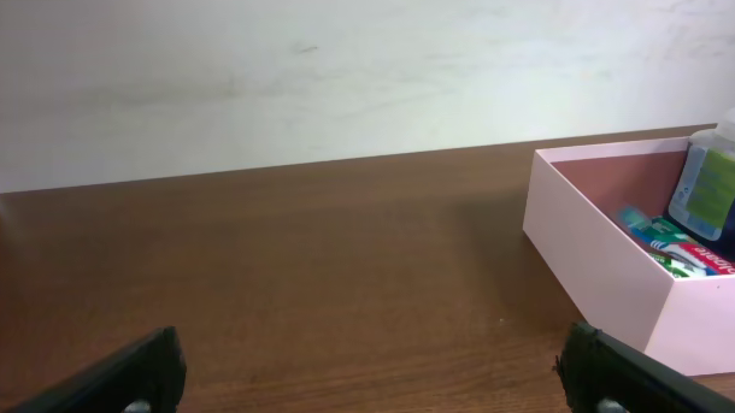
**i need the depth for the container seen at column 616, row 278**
26.4 cm

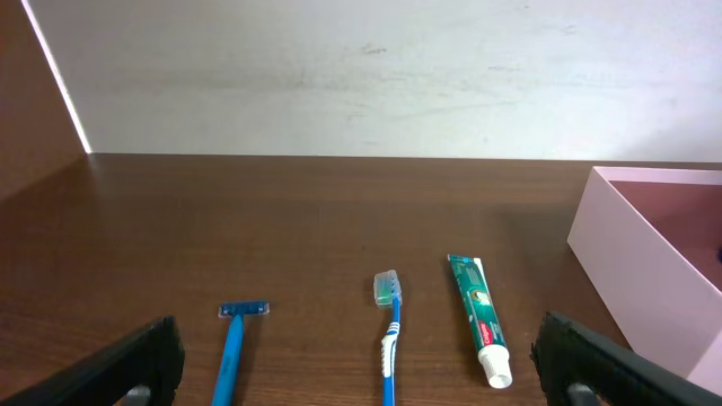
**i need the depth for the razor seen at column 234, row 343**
27.8 cm

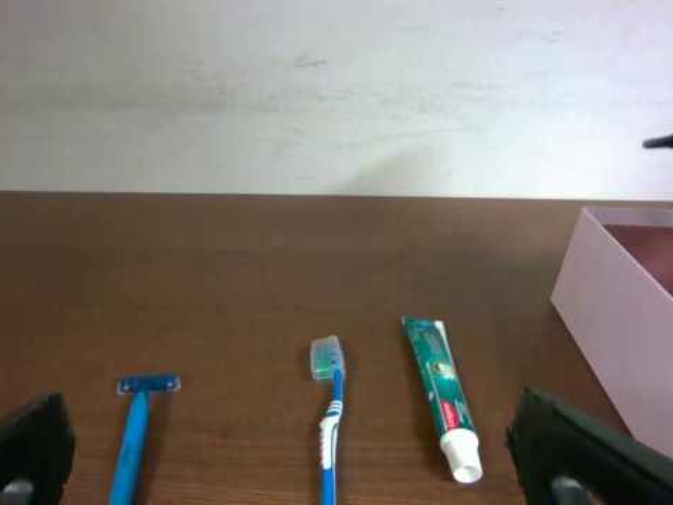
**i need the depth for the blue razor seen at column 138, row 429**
27.5 cm

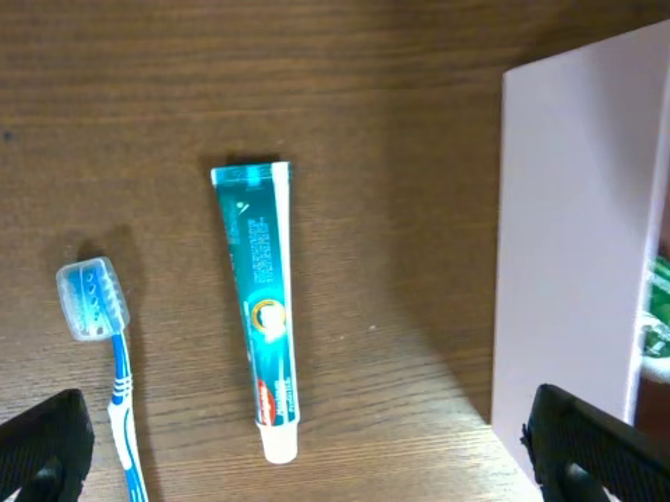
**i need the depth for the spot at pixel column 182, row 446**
23.8 cm

